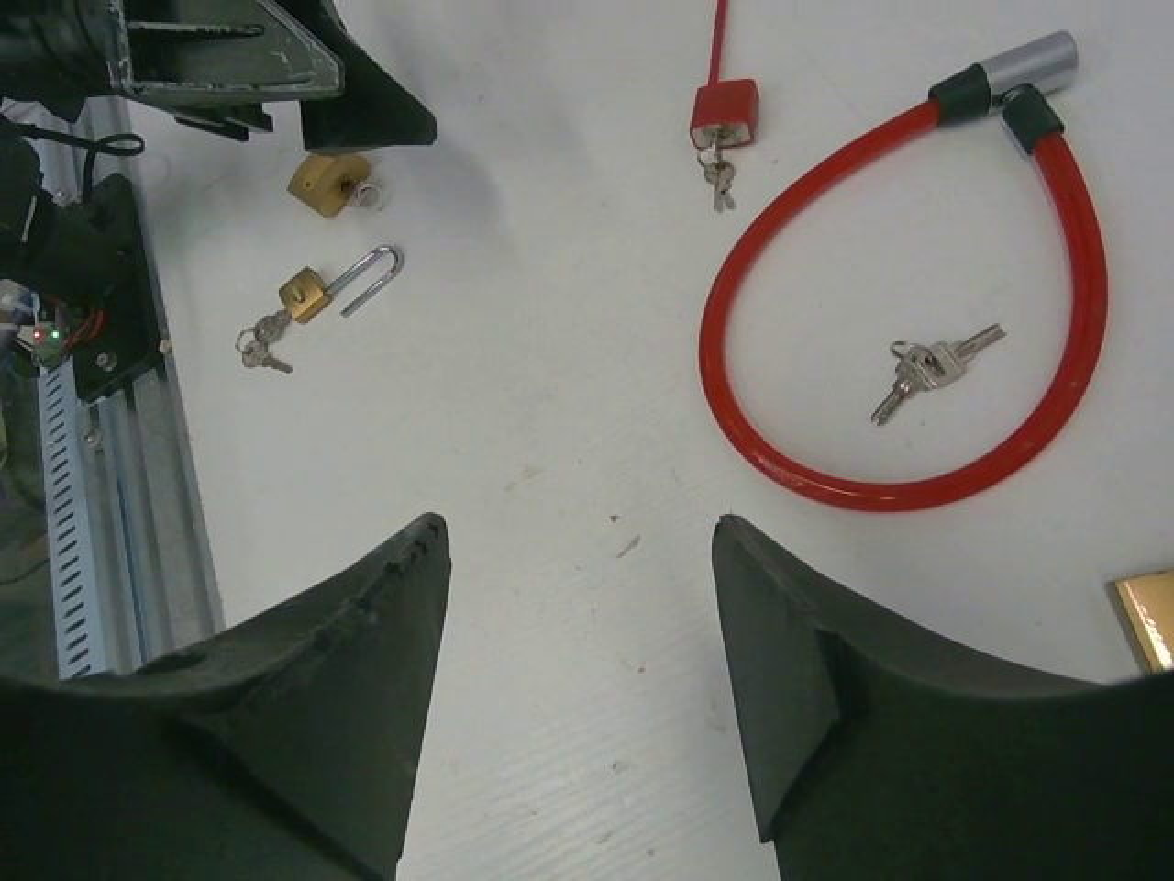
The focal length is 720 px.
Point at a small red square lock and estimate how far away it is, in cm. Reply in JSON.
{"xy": [723, 123], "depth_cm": 38.1}
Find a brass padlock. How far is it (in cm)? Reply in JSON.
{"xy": [327, 182], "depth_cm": 47.2}
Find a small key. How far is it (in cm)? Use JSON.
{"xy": [254, 356], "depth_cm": 46.2}
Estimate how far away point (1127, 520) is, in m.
0.281
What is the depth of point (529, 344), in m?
0.400
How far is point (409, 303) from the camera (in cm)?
43.7
